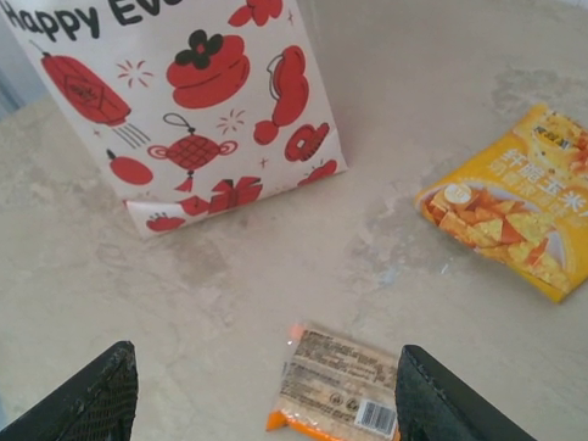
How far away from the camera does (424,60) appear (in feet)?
1.779

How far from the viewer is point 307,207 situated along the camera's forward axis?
1.458ft

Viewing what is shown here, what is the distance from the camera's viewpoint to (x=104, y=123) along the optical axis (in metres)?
0.317

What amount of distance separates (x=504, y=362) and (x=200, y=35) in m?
0.287

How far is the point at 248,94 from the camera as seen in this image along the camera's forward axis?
32.3cm

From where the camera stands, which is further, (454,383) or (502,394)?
(502,394)

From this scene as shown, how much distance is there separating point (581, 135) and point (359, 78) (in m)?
0.231

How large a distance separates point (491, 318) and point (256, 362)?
173 millimetres

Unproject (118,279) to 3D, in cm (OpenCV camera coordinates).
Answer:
(-16.1, 5.4, 43.2)

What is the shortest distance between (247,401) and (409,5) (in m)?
0.522

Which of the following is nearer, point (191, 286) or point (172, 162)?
point (172, 162)

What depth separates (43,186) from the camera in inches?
20.88

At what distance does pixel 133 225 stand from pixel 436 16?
17.27 inches

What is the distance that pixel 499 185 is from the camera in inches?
15.69

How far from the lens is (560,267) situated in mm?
351

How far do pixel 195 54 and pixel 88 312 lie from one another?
25.9 cm

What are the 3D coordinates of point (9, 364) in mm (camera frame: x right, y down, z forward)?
(-245, 124, 398)

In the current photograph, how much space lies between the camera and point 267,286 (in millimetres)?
400

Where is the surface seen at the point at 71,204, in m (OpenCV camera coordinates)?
(-0.242, -0.018, 0.505)

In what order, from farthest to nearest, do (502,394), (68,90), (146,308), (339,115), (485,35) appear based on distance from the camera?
(485,35)
(339,115)
(146,308)
(502,394)
(68,90)

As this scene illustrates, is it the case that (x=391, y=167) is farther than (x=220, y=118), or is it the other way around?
(x=391, y=167)

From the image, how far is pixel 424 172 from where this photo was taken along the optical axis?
0.445 metres

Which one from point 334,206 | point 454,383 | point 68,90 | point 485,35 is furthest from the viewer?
point 485,35
